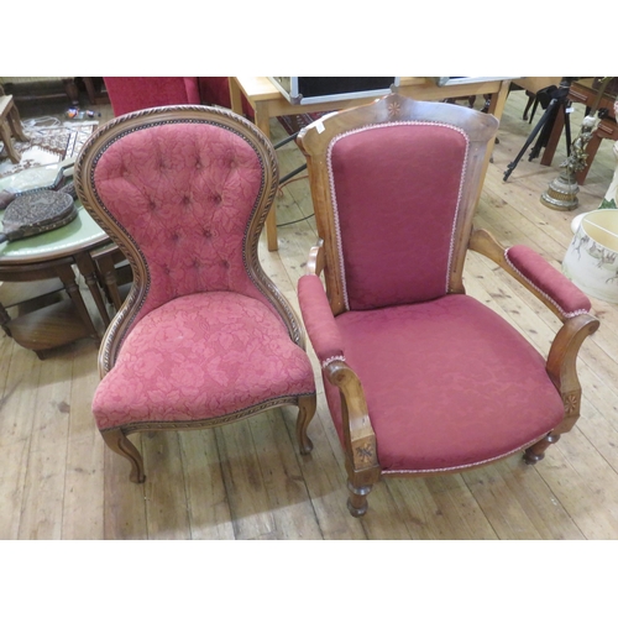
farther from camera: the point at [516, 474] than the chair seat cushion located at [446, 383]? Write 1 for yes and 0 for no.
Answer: 1
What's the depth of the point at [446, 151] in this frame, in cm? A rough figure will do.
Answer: 132
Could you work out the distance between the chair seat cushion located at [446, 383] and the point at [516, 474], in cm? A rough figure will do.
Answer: 42
